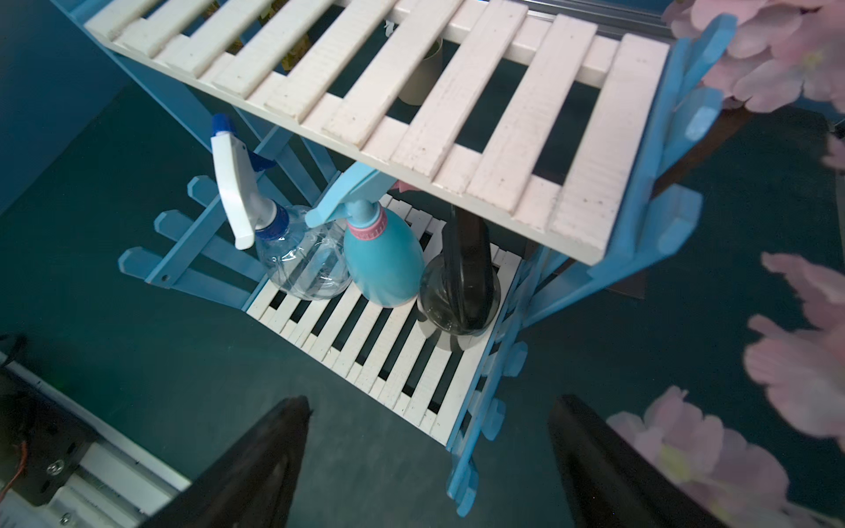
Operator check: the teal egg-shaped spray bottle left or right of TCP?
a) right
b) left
b)
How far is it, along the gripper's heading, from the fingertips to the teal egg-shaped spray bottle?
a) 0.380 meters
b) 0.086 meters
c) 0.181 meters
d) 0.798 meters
c)
